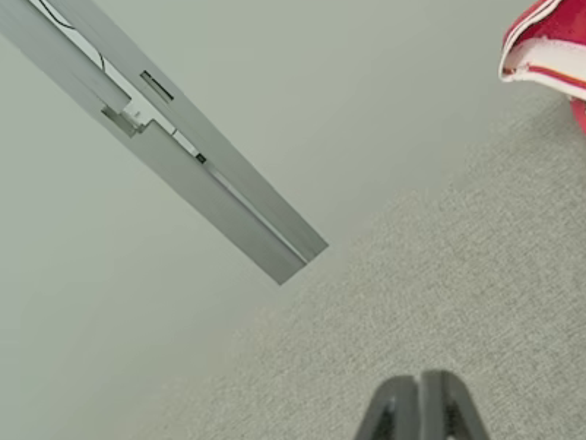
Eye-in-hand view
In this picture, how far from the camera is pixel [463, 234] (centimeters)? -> 34.3
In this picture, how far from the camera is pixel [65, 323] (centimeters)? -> 84.0
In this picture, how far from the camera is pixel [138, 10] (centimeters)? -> 70.8
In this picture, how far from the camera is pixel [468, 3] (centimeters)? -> 69.6
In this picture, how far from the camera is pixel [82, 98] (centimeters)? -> 74.0
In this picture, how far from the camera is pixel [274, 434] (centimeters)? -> 32.8
